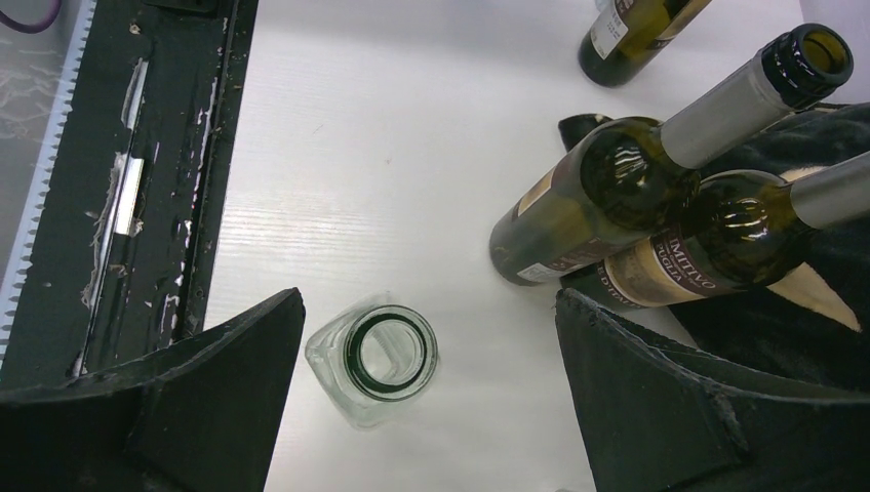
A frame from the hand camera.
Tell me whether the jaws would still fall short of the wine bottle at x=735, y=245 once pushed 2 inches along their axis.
Yes
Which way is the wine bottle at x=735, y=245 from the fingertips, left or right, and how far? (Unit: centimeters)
17.7 centimeters right
